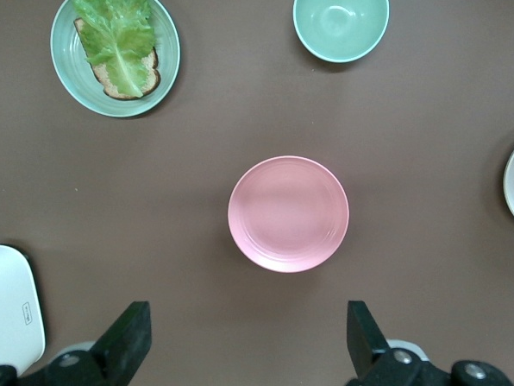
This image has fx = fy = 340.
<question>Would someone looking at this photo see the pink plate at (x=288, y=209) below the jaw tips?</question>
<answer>no</answer>
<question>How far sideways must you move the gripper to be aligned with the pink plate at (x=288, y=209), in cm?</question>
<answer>right: 3.9</answer>
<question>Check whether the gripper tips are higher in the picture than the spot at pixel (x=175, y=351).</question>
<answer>yes</answer>
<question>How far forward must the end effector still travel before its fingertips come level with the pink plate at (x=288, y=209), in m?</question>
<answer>0.404</answer>
